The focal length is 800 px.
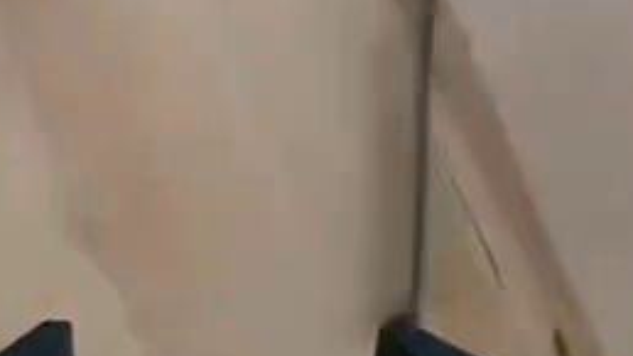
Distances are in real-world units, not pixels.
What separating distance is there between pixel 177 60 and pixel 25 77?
40 mm

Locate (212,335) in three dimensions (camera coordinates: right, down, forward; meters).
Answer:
(-0.024, 0.036, 0.181)

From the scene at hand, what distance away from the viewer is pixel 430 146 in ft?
0.536

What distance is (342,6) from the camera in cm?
16.3

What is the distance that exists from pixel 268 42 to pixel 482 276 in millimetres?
63

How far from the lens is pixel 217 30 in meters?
0.169

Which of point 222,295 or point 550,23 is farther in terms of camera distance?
point 222,295

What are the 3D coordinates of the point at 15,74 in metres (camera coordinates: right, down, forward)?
(-0.072, -0.025, 0.183)

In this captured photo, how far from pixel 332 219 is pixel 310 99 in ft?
0.083

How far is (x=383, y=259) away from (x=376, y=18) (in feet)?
0.158

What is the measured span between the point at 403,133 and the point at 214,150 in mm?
40

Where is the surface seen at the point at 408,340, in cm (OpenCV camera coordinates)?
(1.1, 2.0, 10.1)

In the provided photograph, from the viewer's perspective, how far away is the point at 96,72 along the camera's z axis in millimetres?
178

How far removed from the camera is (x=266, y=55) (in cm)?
16.8

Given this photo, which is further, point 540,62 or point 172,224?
point 172,224

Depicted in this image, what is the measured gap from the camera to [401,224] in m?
0.167

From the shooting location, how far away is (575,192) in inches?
6.24

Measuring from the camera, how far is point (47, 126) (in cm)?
18.3

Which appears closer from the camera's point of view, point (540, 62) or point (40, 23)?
point (540, 62)

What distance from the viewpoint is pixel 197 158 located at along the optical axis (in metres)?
0.175

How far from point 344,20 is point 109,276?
0.262 feet
